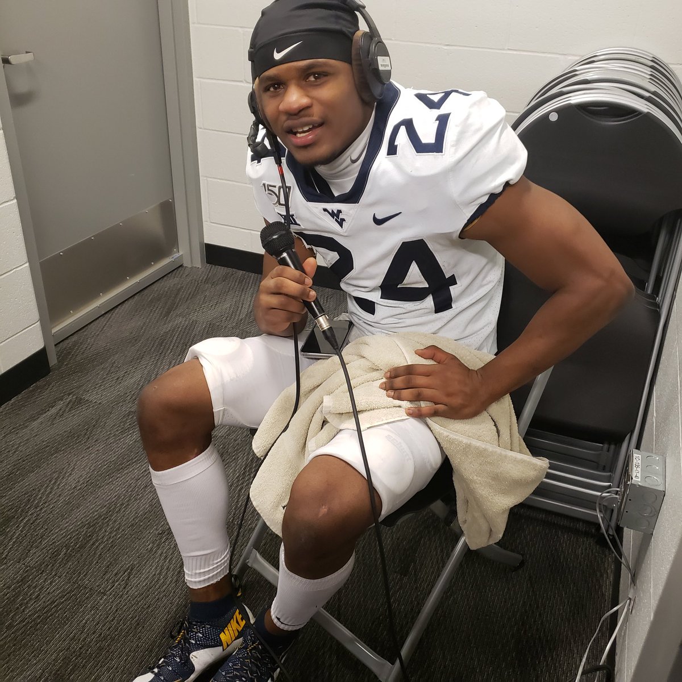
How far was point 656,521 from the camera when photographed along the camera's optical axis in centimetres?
118

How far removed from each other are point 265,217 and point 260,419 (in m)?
0.39

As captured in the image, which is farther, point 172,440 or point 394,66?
point 394,66

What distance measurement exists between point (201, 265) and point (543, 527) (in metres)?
1.88

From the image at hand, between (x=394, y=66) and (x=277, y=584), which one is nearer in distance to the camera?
(x=277, y=584)

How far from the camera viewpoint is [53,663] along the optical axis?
49.6 inches

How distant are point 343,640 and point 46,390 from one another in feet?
4.33

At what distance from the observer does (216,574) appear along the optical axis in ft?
3.92

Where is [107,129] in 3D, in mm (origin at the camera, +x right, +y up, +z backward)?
(-840, 760, -2312)

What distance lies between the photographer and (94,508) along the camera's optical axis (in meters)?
1.60

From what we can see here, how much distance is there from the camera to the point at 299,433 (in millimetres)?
1079

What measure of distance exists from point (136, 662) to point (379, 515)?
2.22 ft

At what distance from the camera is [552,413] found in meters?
1.44

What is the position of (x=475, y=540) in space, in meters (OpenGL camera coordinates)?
(0.23, -0.34, -1.10)

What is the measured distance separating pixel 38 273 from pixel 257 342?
117 cm

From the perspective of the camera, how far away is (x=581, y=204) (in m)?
1.35

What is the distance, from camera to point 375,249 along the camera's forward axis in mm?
1106

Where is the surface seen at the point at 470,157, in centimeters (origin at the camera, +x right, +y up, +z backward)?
(20, 28, -97)

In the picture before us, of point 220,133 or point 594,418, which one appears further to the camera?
point 220,133

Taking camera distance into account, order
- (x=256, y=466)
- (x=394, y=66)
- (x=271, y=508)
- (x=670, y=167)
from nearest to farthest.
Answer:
(x=271, y=508) → (x=670, y=167) → (x=256, y=466) → (x=394, y=66)

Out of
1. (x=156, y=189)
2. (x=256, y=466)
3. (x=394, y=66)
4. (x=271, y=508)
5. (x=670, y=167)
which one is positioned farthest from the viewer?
(x=156, y=189)

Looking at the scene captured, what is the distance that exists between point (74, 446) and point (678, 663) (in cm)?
153

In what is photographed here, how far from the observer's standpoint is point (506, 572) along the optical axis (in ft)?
4.87
